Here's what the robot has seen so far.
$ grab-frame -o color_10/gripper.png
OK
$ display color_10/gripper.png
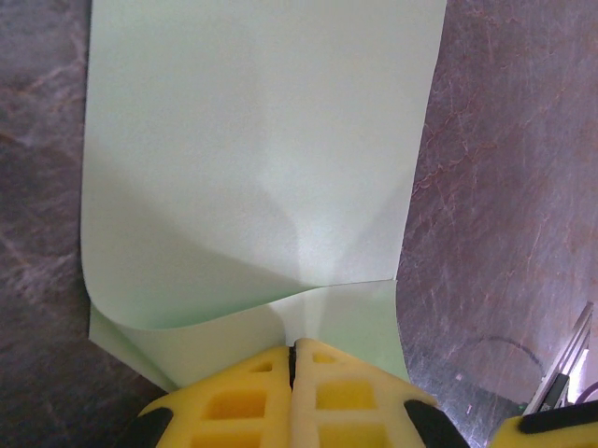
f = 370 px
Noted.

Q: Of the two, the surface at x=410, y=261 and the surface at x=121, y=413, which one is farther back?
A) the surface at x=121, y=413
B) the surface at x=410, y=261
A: B
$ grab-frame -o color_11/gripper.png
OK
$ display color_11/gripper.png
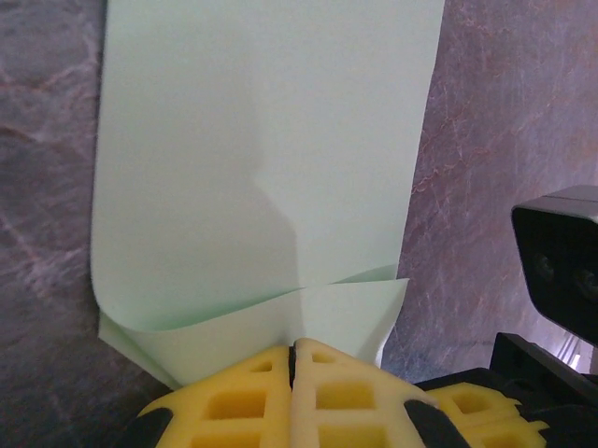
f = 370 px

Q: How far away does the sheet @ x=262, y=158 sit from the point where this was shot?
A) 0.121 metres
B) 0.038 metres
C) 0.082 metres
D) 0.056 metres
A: C
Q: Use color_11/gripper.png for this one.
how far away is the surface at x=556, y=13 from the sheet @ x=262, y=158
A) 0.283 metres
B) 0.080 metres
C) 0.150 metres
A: A
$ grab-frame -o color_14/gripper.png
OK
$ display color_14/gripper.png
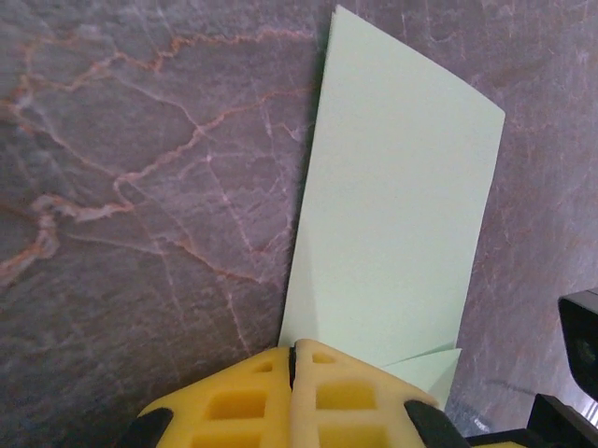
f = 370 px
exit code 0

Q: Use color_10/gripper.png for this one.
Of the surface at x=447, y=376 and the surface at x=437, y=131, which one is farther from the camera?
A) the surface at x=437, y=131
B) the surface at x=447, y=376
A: B
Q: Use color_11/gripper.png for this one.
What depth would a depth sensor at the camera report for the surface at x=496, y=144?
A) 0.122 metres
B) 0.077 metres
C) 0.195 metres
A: C
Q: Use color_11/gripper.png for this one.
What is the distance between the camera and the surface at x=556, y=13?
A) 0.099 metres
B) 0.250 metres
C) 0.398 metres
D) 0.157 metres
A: B
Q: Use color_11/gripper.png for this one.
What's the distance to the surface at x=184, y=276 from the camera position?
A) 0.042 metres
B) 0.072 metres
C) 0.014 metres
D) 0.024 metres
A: B
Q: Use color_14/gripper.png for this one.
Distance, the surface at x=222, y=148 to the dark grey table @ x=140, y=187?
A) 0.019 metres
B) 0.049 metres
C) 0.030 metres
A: A
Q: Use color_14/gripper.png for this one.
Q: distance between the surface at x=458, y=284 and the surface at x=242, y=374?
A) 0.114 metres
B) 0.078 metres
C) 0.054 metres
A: A
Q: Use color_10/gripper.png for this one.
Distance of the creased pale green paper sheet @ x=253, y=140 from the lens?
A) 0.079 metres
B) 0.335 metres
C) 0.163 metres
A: A
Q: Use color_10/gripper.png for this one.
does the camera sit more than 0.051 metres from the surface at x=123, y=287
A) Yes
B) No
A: A
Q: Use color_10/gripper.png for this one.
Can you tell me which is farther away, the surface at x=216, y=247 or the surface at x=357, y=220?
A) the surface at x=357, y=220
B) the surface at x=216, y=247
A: A
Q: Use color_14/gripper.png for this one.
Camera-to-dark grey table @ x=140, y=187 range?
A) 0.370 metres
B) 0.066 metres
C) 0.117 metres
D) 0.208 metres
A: B
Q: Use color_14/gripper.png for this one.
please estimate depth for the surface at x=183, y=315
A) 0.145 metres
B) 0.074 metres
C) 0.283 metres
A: B
